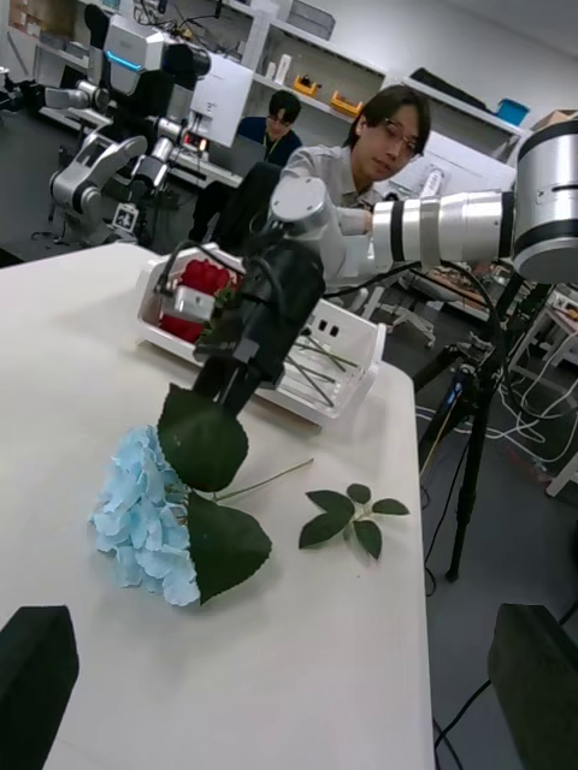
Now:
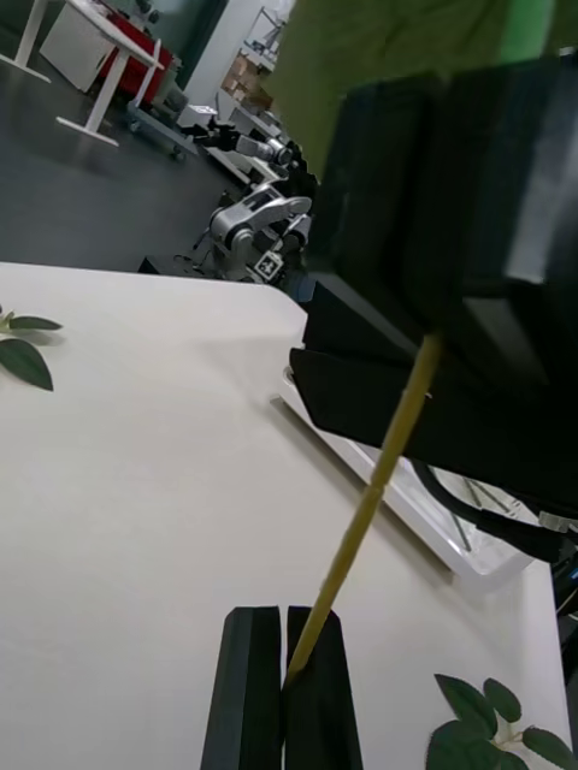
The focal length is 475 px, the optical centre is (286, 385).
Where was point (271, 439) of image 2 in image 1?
[145, 375]
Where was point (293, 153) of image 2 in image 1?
[109, 92]
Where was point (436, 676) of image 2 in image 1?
[307, 493]
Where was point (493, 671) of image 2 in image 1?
[356, 479]
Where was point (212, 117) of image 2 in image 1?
[6, 75]
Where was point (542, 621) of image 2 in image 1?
[402, 437]
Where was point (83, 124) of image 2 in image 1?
out of view
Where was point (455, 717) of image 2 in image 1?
[322, 512]
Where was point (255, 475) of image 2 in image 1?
[135, 405]
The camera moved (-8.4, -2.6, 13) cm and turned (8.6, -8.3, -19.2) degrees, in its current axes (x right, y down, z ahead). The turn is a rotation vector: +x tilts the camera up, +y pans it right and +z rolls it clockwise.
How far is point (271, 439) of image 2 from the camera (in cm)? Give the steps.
In image 1: (145, 375)
Lens distortion: small
Corrected for the turn = (145, 375) rotated by (-8.6, 8.3, 19.2) degrees = (215, 411)
Shift in x = 215 - 271 = -56 px
Pixels from centre = 215 - 286 = -71 px
Depth = (focal length * move right - pixels from centre * move ahead) / shift = (475 * (-8.4) - (-71) * 13) / (-56) = (-3990 - (-923)) / (-56) = -3067 / (-56) = 54.8 cm
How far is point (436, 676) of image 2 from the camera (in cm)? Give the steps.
In image 1: (307, 493)
Lens distortion: small
Corrected for the turn = (307, 493) rotated by (-8.6, 8.3, 19.2) degrees = (327, 585)
Shift in x = 327 - 436 = -109 px
Pixels from centre = 327 - 286 = 41 px
Depth = (focal length * move right - pixels from centre * move ahead) / shift = (475 * (-8.4) - 41 * 13) / (-109) = (-3990 - 533) / (-109) = -4523 / (-109) = 41.5 cm
